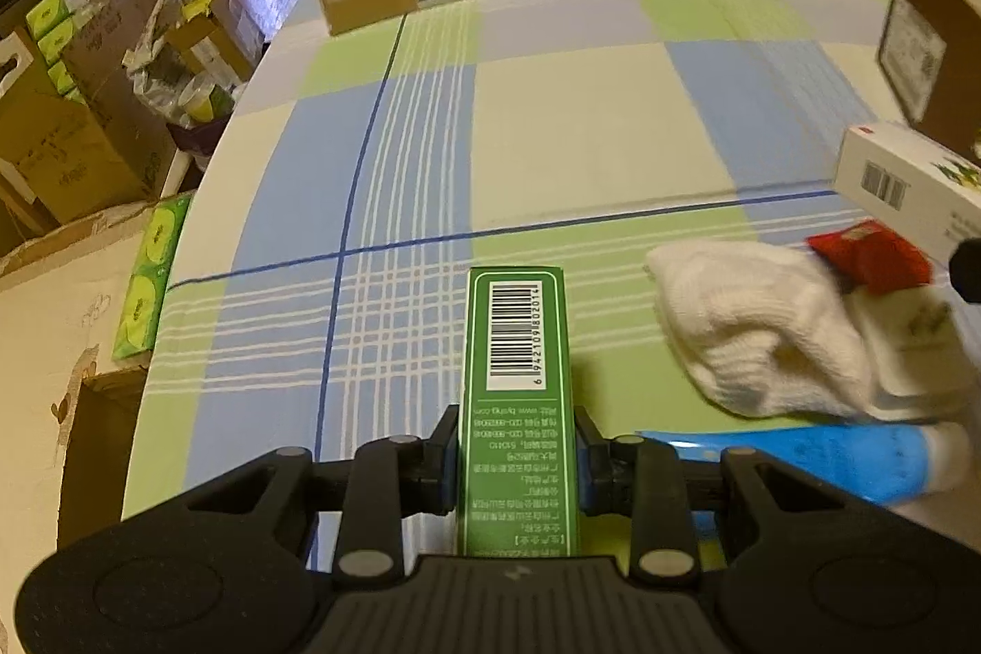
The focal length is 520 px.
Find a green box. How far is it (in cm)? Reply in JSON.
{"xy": [518, 498], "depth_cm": 11.7}
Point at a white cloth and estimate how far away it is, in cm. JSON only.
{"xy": [755, 321], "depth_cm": 16.2}
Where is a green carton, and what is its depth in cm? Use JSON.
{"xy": [146, 287], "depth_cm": 52.0}
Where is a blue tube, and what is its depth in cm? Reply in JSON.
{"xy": [884, 464], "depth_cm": 14.9}
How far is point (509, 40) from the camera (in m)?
0.38
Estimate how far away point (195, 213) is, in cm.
30.5
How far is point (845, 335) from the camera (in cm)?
15.6
